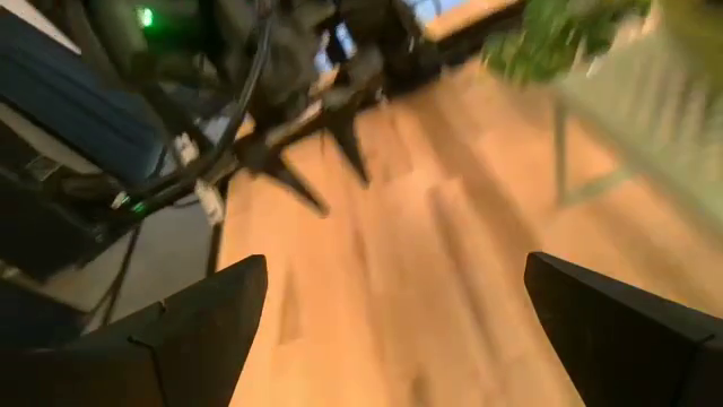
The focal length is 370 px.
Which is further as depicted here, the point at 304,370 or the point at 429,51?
the point at 429,51

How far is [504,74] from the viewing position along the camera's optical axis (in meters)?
0.44

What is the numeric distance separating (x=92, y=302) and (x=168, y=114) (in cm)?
208.8

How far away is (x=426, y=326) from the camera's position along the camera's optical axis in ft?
1.17

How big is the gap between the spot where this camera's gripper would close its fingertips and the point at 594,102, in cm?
20.7

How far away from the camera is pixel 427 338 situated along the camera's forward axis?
1.140ft

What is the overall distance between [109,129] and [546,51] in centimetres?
318.7

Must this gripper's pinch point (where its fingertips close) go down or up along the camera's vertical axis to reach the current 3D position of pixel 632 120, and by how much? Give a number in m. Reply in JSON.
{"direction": "up", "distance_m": 0.070}

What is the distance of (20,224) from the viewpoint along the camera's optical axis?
2.26 meters

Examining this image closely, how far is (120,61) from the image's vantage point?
232 mm

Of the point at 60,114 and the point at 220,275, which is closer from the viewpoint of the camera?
the point at 220,275

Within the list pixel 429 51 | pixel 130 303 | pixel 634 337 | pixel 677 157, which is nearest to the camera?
pixel 634 337

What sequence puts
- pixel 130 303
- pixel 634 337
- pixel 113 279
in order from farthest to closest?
pixel 113 279, pixel 130 303, pixel 634 337

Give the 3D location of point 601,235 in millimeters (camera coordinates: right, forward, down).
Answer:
(215, 338, 28)

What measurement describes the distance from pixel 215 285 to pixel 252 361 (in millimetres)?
378

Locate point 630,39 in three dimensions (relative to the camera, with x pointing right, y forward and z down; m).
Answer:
(0.184, 0.256, -0.117)

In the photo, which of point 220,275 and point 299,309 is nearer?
point 220,275

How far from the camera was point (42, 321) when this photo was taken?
6.288ft

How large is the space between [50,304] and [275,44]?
248.8 cm

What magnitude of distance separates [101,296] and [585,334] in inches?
102.10

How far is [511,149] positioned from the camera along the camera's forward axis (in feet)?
1.44

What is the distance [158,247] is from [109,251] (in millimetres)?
497

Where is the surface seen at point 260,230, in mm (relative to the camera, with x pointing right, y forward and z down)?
(-161, 541, 37)

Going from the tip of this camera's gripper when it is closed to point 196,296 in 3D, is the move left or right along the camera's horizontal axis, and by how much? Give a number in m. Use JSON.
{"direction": "left", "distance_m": 0.047}

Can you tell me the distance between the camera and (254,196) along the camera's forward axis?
1.963 ft

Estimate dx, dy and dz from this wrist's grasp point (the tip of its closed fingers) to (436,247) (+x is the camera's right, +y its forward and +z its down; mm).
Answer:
(63, 293, 27)

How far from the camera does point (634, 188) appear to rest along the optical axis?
1.149 ft
